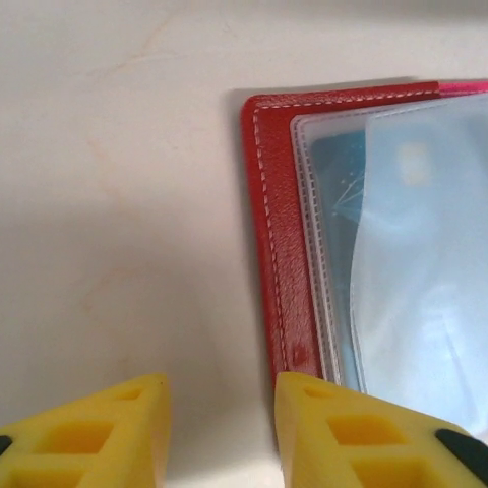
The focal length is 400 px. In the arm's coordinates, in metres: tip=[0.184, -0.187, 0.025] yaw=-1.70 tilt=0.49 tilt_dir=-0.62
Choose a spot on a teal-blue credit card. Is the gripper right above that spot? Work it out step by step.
Teal-blue credit card: at (338, 179)
Where the gripper would land: (209, 372)
Offset right in the picture: about 0.036 m
Offset up in the picture: about 0.051 m
Picture right, in the arm's axes = (cos(yaw), sin(yaw)) = (cos(-1.70), sin(-1.70)) = (-0.129, -0.992)
Picture up, in the arm's axes = (-sin(yaw), cos(yaw)) = (0.992, -0.129)
Move = offset right * picture right + offset up * picture up = 0.036 * (-0.129, -0.992) + 0.051 * (0.992, -0.129) = (0.046, -0.042) m
New position = tip + move = (0.184, -0.187) + (0.046, -0.042) = (0.230, -0.229) m
Distance to move = sqrt(0.046^2 + (-0.042)^2) = 0.062 m
Lined up (within 0.02 m)? 0.062 >= 0.02, so no
